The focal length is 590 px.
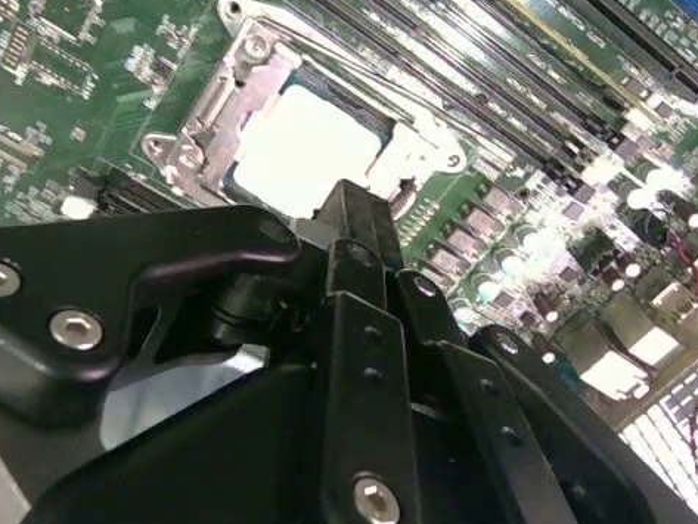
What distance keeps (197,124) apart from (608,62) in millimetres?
146

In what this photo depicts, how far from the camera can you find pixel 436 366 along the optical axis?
10.2 centimetres

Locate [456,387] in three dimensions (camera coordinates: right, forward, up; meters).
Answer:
(0.017, 0.093, -0.020)

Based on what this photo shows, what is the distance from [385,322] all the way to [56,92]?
0.538 feet

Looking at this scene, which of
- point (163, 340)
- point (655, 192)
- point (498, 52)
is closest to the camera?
point (163, 340)

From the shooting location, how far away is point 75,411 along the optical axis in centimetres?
6.8

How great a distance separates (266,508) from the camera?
0.213 feet

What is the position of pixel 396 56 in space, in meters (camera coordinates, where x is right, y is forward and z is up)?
(0.016, 0.199, 0.070)

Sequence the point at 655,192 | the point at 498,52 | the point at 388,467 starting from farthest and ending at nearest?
the point at 655,192 → the point at 498,52 → the point at 388,467

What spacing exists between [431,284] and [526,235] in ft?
0.38

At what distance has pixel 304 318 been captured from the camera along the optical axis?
0.360 ft

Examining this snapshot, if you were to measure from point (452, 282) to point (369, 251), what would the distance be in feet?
0.42

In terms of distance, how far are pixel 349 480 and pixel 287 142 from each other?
157 millimetres

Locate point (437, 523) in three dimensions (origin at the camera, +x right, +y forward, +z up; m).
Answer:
(0.011, 0.074, -0.033)

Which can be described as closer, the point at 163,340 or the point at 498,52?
the point at 163,340

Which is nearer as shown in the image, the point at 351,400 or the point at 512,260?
the point at 351,400

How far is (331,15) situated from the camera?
19.1cm

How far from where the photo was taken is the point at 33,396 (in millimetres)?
65

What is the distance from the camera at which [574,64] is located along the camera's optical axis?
0.20 meters

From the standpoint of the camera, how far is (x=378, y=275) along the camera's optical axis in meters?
0.12

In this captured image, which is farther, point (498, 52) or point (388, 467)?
point (498, 52)

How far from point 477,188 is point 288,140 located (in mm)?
76

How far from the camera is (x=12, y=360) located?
6.3cm
